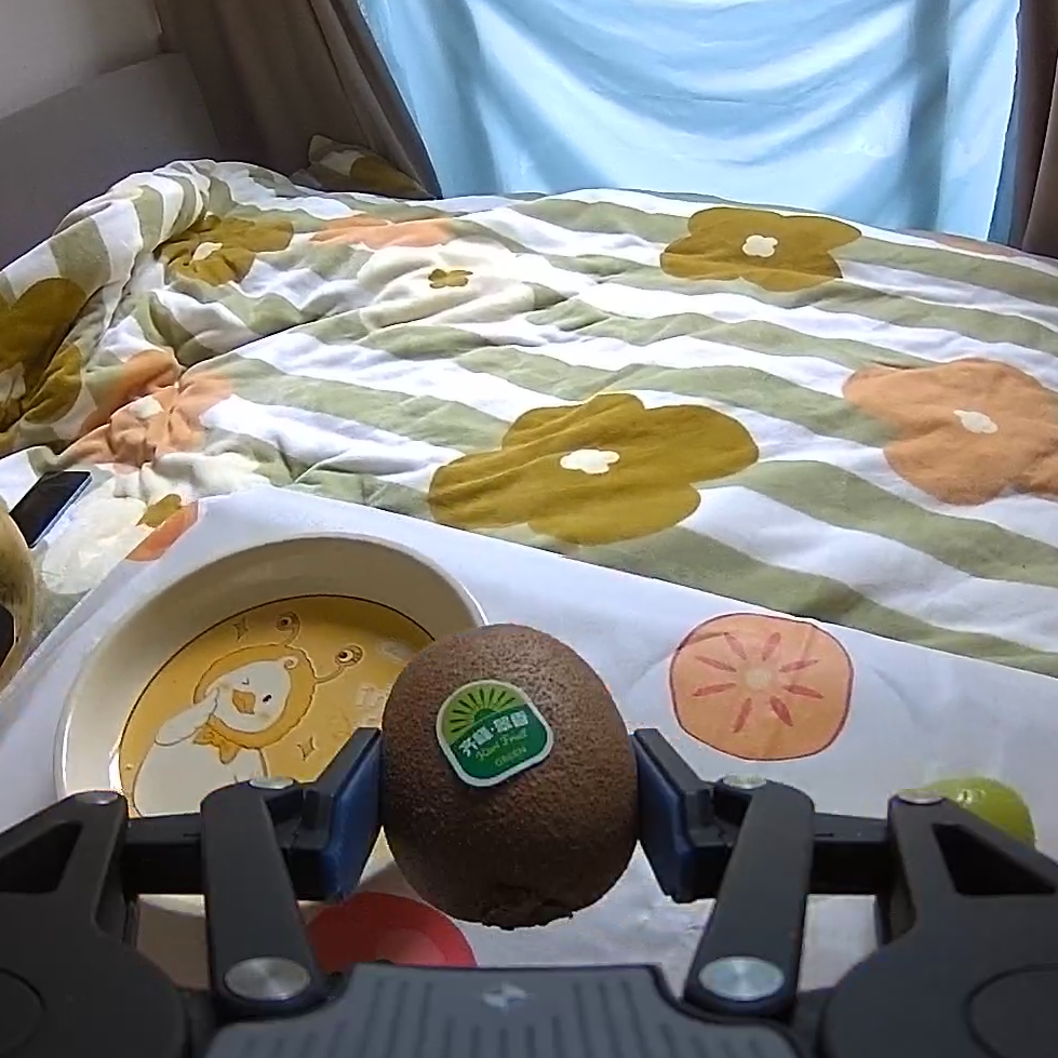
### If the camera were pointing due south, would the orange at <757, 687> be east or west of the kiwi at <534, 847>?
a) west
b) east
a) west

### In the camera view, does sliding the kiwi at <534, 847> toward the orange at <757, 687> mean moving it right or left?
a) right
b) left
a) right

